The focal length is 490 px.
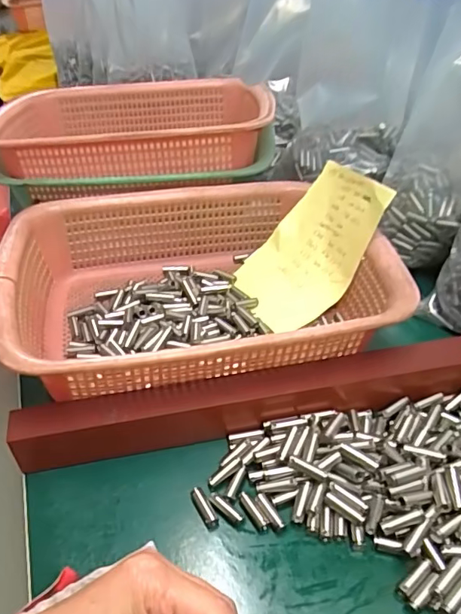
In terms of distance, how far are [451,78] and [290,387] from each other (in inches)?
12.40

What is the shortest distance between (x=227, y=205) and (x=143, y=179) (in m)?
0.086

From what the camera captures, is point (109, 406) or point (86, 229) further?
point (86, 229)

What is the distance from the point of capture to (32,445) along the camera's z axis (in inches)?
11.72

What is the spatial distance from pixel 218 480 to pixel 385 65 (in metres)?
0.411

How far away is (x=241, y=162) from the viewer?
50.8cm

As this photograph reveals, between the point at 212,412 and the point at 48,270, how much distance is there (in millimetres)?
221

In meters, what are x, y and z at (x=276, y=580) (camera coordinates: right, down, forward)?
(0.026, 0.153, 0.268)

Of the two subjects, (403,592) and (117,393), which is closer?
(403,592)

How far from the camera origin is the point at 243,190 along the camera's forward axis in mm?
487

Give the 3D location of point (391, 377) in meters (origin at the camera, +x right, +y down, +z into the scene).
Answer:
(0.110, 0.049, 0.346)

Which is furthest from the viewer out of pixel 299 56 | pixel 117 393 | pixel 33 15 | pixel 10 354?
pixel 33 15

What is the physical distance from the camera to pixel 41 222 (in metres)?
0.430

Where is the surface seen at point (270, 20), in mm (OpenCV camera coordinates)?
(46, -342, 620)

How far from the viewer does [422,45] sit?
0.488m

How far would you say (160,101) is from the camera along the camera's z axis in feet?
2.097

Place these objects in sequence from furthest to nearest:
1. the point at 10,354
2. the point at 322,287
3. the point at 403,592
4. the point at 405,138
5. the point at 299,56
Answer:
the point at 299,56, the point at 405,138, the point at 322,287, the point at 10,354, the point at 403,592

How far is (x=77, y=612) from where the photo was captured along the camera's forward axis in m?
0.197

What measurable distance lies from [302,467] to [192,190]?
28.3 centimetres

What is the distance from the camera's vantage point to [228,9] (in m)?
0.716

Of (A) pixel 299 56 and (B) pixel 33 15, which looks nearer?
(A) pixel 299 56

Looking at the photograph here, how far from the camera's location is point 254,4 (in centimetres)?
64.4

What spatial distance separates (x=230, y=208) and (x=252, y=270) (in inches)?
2.49
